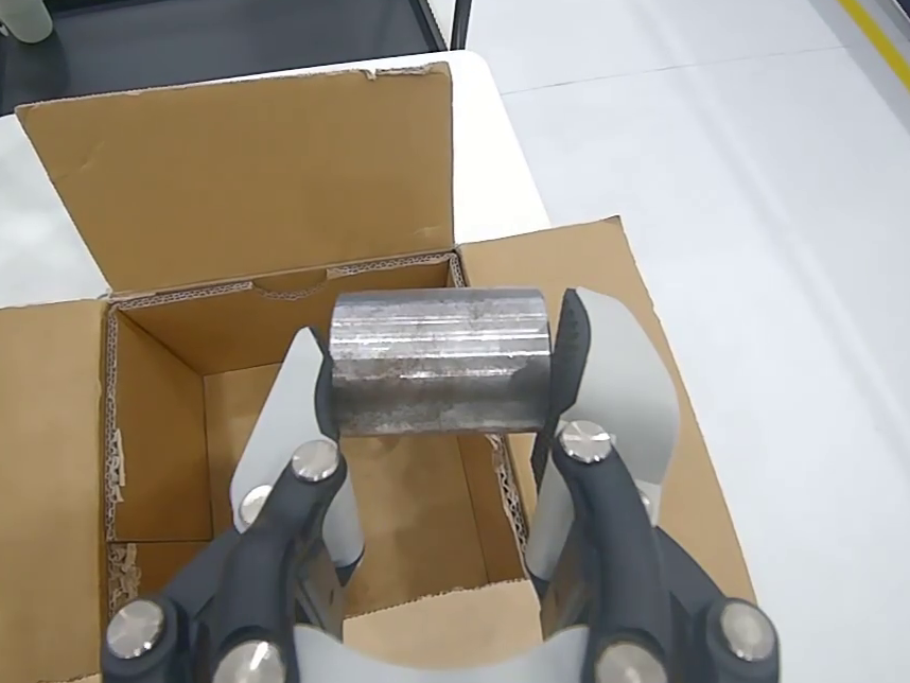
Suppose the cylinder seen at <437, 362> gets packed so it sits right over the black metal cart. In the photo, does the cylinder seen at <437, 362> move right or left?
Left
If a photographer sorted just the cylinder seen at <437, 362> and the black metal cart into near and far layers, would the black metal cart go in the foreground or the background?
The background
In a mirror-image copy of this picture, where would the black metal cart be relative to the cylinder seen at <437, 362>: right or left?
Right
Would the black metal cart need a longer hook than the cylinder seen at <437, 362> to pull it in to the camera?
Yes
